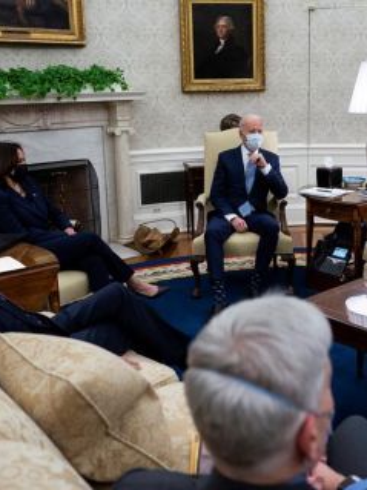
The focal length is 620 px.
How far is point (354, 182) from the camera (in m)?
4.854
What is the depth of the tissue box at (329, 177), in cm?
480.1
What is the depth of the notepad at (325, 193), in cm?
453.1
